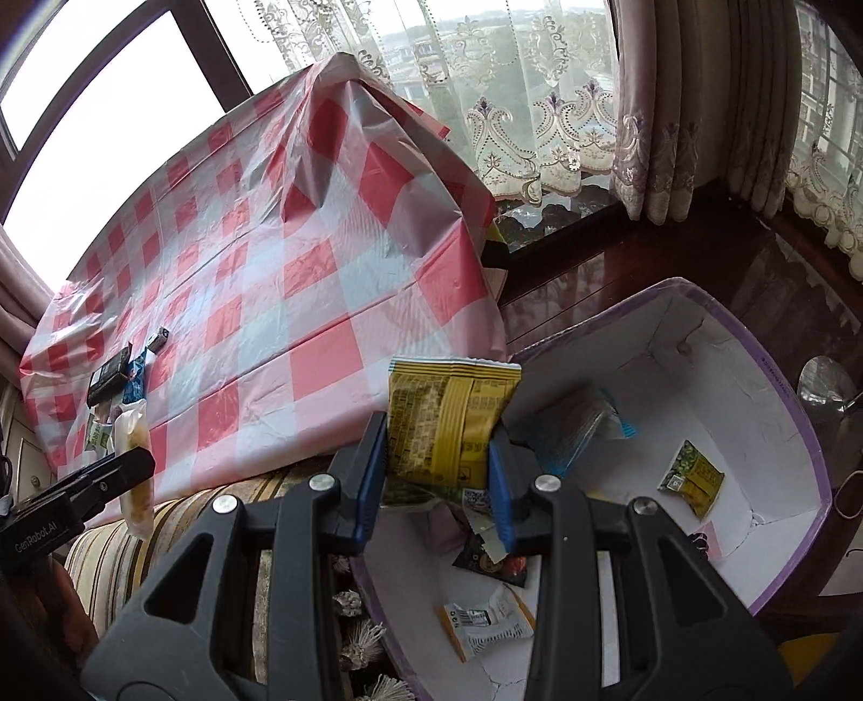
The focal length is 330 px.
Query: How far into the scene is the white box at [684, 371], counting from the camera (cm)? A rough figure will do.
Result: 25 centimetres
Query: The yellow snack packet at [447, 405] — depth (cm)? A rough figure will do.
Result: 11 centimetres
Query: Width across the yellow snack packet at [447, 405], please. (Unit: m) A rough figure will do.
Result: 0.04 metres
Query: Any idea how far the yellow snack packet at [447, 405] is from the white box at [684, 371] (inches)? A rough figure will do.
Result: 11 inches
